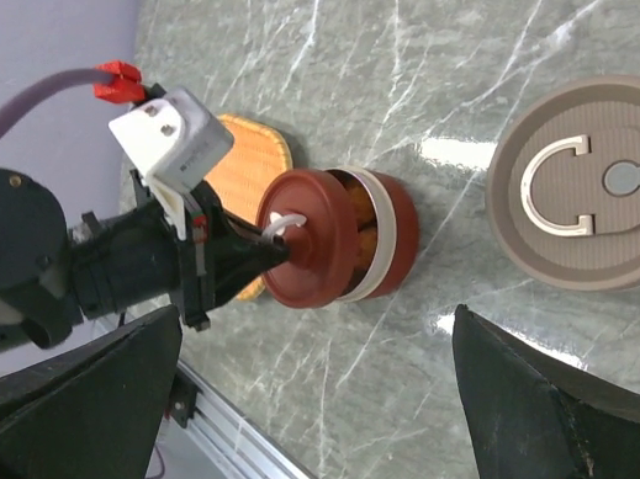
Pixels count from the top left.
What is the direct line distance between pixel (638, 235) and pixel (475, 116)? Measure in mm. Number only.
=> 169
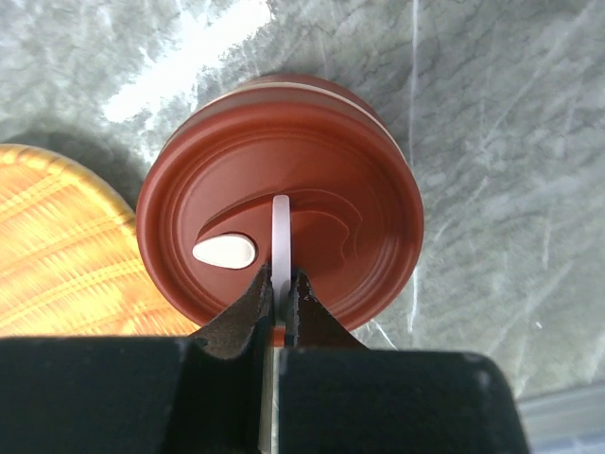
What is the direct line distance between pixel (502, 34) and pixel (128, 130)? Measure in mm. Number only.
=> 191
